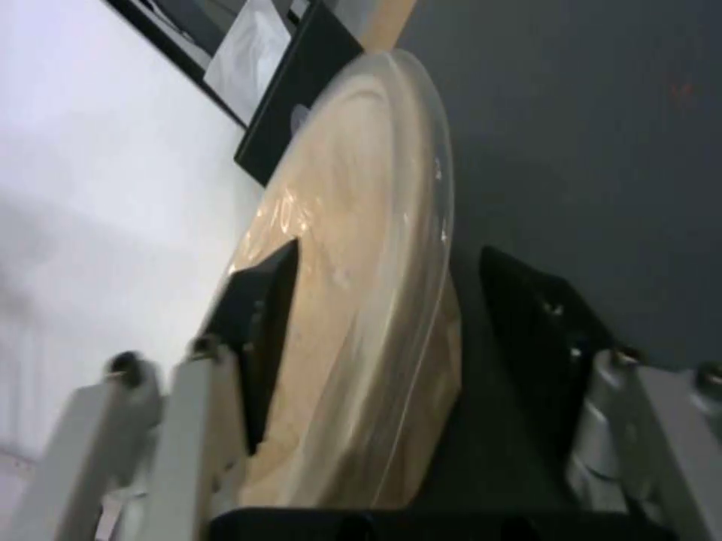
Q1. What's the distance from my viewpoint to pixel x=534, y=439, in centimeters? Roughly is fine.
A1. 11

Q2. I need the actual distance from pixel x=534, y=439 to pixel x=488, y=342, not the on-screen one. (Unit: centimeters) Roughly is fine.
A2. 3

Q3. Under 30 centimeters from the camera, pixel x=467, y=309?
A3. Yep

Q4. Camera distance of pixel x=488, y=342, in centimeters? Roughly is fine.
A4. 14

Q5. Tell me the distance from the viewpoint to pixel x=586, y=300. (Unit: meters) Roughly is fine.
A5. 0.11

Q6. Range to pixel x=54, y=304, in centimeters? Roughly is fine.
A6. 55

